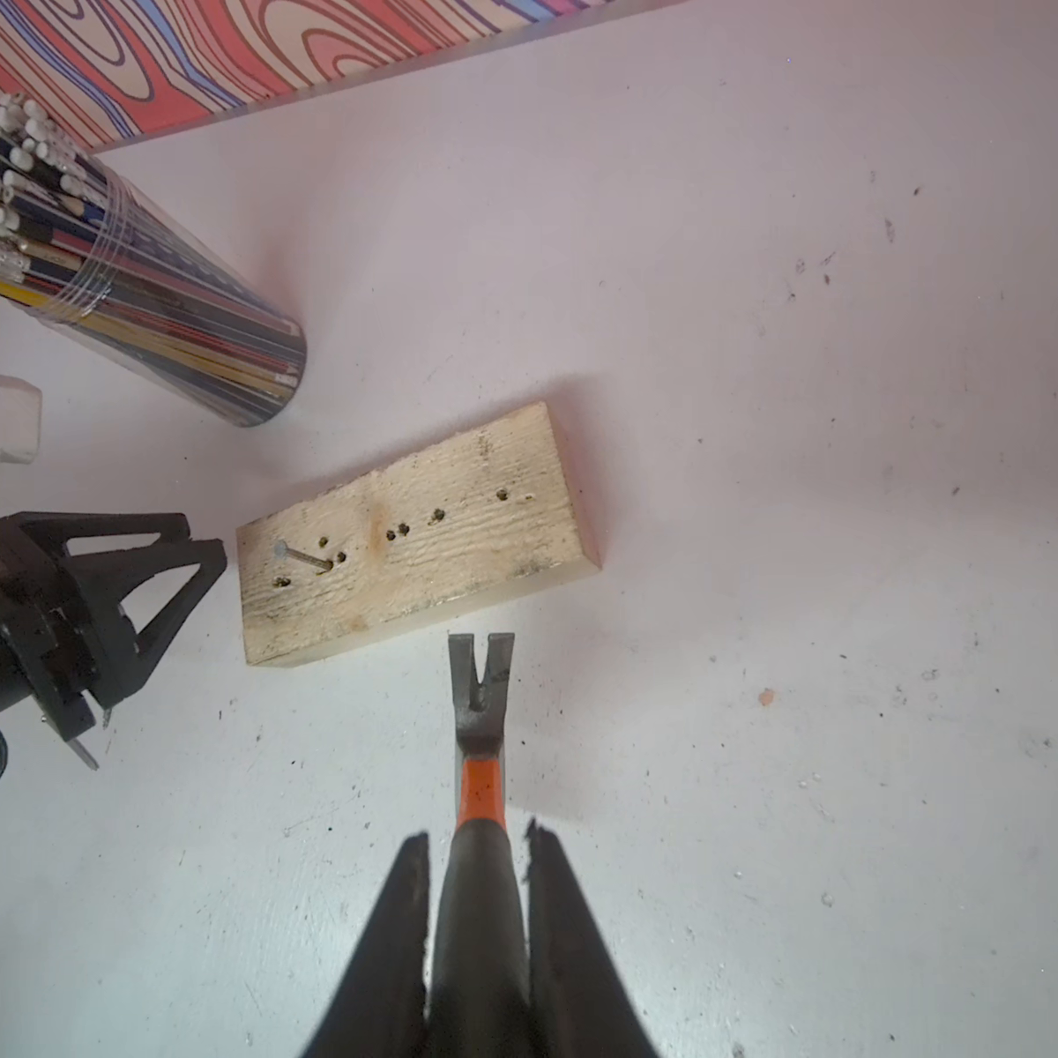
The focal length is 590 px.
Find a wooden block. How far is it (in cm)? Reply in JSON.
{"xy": [452, 531], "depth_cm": 30.5}
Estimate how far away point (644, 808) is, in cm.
27.9
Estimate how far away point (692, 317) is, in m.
0.32
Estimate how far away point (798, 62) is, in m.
0.33
